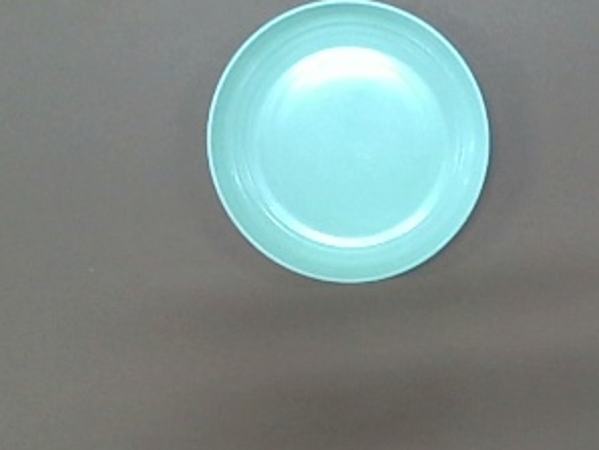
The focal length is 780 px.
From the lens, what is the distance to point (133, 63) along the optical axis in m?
0.582

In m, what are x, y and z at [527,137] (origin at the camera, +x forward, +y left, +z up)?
(0.555, -0.166, 0.063)

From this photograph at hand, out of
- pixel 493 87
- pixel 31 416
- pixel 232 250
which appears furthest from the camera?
pixel 31 416

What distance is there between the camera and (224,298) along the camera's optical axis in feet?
1.968

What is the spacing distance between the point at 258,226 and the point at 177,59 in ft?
0.437

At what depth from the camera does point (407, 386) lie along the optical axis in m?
0.592

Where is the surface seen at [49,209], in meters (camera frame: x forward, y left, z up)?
(0.606, 0.186, 0.011)

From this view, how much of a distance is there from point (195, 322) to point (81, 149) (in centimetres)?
15.4

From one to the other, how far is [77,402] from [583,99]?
0.450 m

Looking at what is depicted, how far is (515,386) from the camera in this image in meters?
0.582

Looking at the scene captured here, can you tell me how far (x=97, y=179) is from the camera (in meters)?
0.598

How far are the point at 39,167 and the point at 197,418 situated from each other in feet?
0.741

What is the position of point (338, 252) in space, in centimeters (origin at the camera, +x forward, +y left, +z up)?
(57.0, -3.0, -2.0)

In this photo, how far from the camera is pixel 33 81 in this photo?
59.3 centimetres

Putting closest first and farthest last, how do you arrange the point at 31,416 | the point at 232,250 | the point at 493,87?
the point at 493,87 < the point at 232,250 < the point at 31,416

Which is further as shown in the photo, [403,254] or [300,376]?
[300,376]

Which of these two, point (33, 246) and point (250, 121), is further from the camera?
point (33, 246)

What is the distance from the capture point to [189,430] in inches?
24.37

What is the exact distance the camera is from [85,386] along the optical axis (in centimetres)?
62.4

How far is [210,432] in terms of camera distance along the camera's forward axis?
24.30 inches

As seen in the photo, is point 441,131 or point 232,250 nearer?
point 441,131

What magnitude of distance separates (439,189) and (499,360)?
5.53 inches

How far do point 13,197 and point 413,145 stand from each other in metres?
0.302
